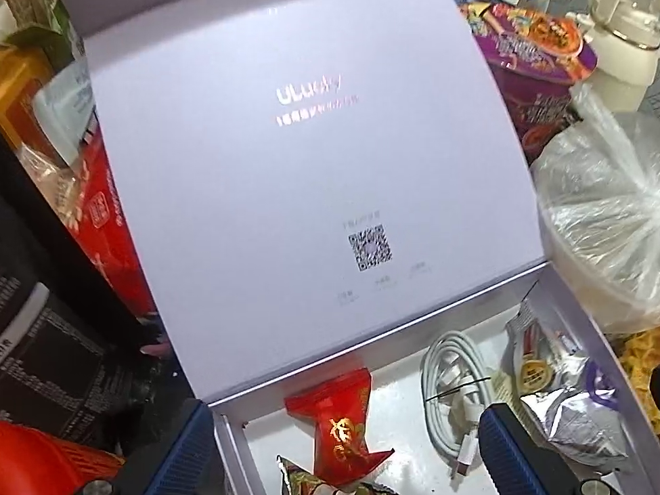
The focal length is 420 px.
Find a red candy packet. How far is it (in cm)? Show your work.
Pixel: (338, 402)
Edges: (324, 383), (364, 476)
Apparent size = sqrt((364 - 324)^2 + (476 - 383)^2) = 101 px
Physical size: about 5.8 cm
Distance = focal length * physical size / apparent size = 420 * 5.8 / 101 = 24.1 cm
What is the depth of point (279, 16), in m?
0.192
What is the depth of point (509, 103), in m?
0.297
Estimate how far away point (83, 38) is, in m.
0.172
